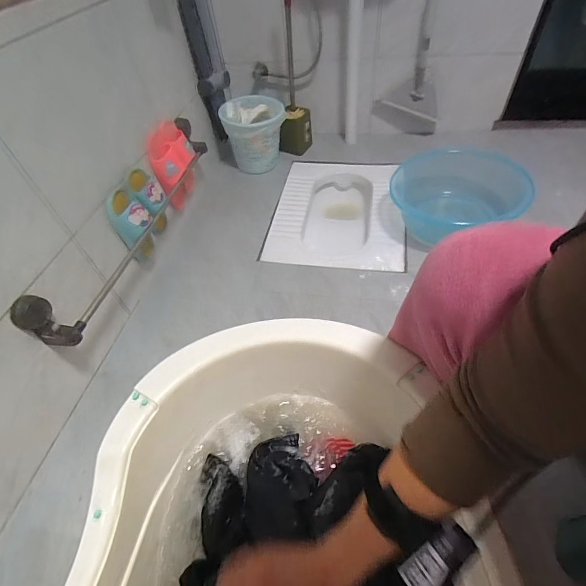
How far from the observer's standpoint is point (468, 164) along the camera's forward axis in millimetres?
1080

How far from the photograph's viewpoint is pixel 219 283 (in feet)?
3.152

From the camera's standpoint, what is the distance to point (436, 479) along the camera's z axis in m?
0.327

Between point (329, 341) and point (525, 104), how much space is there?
1.396 m

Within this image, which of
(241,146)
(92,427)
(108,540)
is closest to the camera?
(108,540)

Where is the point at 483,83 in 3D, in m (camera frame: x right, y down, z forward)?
(0.710, -0.783, 1.273)

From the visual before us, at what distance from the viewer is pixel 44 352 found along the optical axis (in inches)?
26.59

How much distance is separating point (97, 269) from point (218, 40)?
3.149 feet

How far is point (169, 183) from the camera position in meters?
0.979

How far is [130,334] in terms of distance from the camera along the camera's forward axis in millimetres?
860

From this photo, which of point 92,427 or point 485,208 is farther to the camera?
point 485,208

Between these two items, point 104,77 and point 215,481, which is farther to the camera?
point 104,77

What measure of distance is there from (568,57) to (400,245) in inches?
41.30

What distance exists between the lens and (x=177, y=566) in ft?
1.664

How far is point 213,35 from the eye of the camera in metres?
1.168

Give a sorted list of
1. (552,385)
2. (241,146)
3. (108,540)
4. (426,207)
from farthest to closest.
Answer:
(241,146), (426,207), (108,540), (552,385)

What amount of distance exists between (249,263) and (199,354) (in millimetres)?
498

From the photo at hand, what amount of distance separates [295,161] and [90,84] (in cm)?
76.2

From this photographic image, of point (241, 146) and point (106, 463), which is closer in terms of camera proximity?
point (106, 463)

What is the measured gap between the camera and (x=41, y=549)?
596 mm

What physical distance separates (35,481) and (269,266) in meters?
0.715

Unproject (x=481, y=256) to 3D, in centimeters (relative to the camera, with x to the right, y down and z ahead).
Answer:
(16.8, -3.3, 30.4)

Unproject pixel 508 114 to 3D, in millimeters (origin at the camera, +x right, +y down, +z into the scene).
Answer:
(830, -690, 1317)
